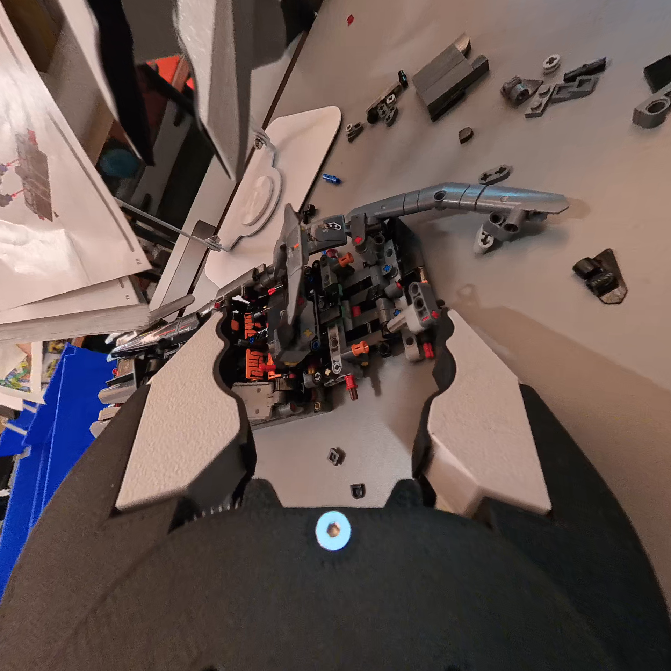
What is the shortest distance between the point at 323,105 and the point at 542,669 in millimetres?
401

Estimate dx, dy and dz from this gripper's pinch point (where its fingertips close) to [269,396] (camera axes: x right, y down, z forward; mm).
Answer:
(-45, 57, 40)

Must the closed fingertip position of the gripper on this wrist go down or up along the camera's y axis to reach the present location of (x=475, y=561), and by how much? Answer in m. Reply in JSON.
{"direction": "down", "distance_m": 0.052}

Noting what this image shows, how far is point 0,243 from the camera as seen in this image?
180 millimetres

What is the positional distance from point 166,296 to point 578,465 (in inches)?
22.33

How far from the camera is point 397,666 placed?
0.119 ft

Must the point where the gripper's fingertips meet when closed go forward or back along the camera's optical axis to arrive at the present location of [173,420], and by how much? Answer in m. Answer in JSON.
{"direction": "back", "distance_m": 0.078}

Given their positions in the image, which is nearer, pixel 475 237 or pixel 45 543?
pixel 45 543

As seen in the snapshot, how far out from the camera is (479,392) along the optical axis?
83mm

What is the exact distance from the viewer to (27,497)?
405 millimetres

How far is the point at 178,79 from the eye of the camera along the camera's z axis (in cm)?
123.6

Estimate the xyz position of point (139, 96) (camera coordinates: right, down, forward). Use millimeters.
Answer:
(-94, -115, 135)

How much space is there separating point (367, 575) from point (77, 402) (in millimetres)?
444

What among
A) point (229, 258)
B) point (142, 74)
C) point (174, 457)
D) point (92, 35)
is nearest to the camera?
point (174, 457)

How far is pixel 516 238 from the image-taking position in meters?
0.149

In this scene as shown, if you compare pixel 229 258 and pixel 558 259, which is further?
pixel 229 258

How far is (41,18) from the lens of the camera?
0.164 metres

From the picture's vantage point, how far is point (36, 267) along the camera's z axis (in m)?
0.183

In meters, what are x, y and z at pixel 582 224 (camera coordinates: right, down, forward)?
(0.116, -0.052, 0.132)

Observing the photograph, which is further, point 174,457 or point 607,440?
point 607,440

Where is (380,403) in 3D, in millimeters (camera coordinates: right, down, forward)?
(28, 43, 177)

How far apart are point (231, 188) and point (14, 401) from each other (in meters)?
0.353

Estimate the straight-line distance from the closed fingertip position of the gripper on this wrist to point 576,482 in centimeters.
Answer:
11.5

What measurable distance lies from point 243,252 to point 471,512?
0.338 meters

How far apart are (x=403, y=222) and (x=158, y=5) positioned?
0.538ft

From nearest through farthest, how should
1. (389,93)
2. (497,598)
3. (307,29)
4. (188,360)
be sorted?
(497,598)
(188,360)
(389,93)
(307,29)

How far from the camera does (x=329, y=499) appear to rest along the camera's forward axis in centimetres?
18.4
